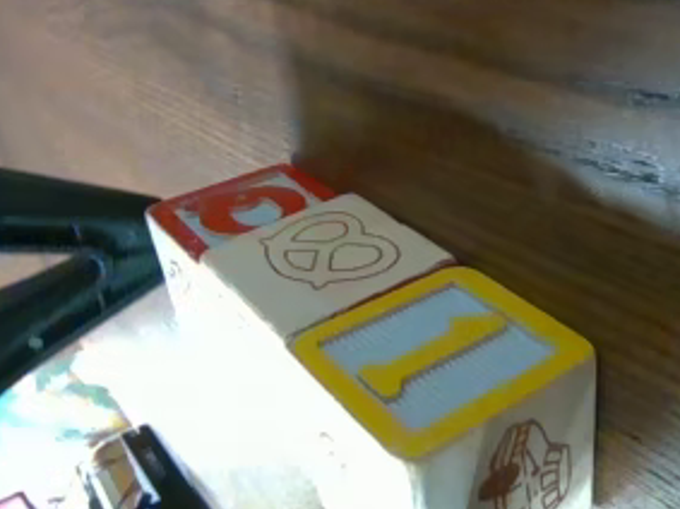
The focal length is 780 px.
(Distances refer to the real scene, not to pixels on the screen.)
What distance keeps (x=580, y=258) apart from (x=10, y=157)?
0.716 meters

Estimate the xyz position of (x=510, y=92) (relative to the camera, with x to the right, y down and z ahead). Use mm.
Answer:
(21, -20, 93)

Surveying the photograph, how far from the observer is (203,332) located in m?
0.145

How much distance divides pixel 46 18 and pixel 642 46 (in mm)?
317

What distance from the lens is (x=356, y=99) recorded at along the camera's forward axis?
130mm

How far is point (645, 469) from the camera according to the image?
95 millimetres

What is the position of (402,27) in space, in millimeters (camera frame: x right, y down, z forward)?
(9, -31, 110)

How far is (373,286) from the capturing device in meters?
0.114

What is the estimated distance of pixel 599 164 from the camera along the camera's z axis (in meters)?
0.083

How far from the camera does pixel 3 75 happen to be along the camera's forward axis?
555mm

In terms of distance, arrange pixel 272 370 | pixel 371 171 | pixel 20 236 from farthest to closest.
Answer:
1. pixel 20 236
2. pixel 371 171
3. pixel 272 370

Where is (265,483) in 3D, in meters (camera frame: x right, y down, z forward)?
(-0.028, 0.093, 0.326)

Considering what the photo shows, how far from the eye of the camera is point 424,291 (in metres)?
0.111

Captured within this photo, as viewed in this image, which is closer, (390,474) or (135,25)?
(390,474)

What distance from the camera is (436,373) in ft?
0.312

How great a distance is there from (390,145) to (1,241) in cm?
7.5

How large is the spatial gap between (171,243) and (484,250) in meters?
0.056

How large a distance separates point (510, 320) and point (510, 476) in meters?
0.021

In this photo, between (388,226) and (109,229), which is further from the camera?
(109,229)

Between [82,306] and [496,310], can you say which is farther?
[82,306]

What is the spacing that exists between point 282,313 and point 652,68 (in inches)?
2.38

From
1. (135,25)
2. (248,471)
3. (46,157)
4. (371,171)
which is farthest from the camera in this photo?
(46,157)

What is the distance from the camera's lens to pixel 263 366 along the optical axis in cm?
11.7
